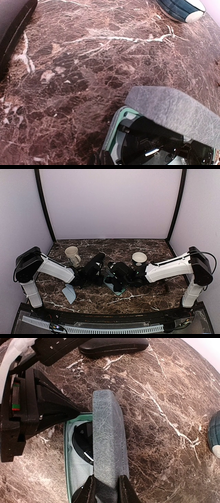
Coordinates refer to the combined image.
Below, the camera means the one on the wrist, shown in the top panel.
| closest to claw, the bowl @ column 181, row 7 or the black oblong case @ column 3, row 35 | the black oblong case |
